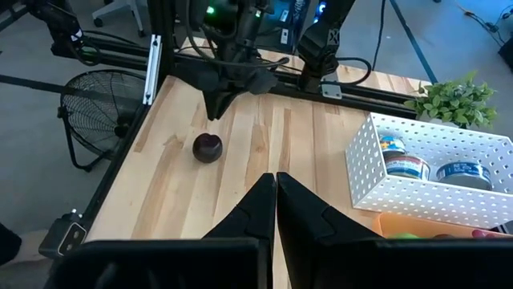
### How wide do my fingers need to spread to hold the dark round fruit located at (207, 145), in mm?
55 mm.

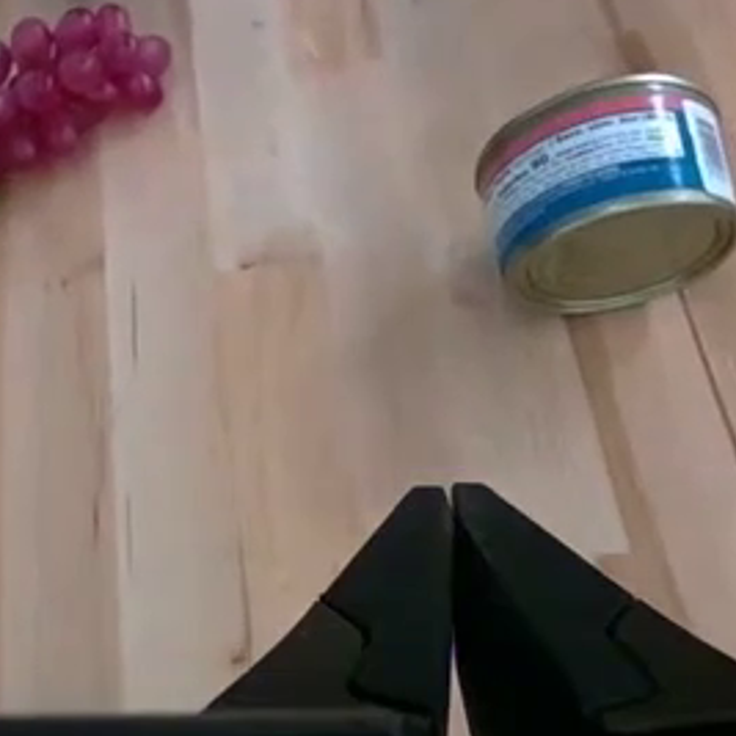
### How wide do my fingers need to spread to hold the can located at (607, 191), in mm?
74 mm.

